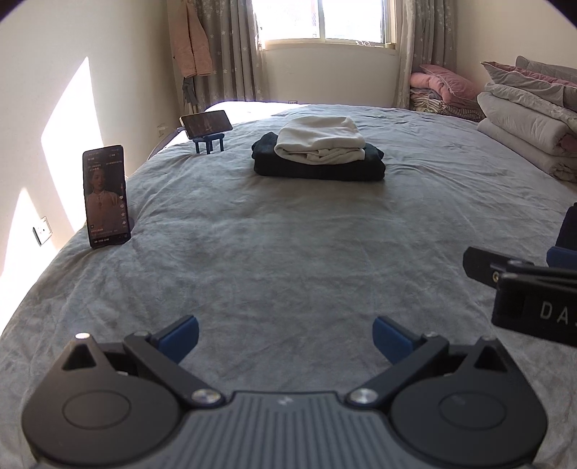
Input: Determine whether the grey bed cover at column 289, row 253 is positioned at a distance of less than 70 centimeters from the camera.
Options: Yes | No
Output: Yes
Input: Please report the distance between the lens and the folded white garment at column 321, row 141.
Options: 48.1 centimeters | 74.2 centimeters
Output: 48.1 centimeters
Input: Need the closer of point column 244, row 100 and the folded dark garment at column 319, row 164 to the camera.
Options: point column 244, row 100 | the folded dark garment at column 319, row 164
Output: the folded dark garment at column 319, row 164
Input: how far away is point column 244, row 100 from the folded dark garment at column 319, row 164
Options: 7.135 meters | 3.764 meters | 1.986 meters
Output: 1.986 meters
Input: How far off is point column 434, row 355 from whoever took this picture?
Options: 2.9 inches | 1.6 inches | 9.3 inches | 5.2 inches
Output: 2.9 inches
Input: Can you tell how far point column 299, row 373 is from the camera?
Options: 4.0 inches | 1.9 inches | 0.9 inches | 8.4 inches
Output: 8.4 inches
